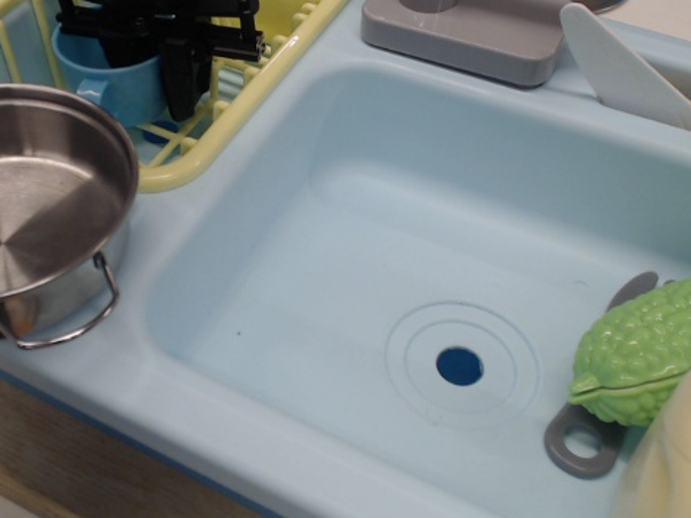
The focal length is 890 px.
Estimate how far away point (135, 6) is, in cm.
38.5
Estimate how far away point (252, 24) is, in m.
0.385
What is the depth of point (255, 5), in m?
0.378
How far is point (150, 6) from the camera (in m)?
0.382
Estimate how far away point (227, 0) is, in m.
0.382
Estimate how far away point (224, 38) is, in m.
0.393
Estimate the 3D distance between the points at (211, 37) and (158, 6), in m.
0.028
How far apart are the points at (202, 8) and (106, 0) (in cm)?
4.4
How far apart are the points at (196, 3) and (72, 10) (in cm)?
6.9
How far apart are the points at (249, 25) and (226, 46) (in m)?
0.016
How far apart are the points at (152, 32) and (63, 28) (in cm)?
4.8
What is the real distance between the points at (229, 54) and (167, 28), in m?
0.031
